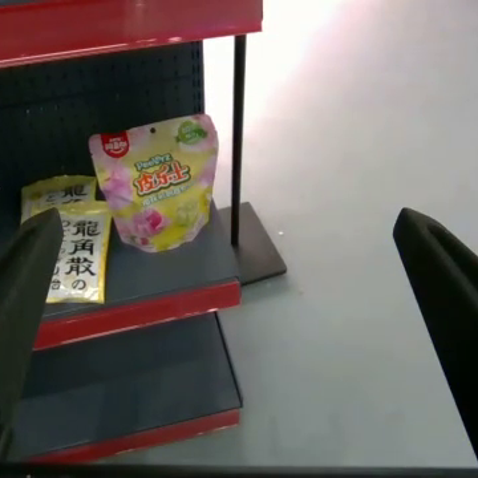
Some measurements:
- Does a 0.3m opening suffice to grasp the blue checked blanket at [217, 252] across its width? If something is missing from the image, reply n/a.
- n/a
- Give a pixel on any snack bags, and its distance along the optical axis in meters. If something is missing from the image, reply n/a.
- [154, 179], 0.614m
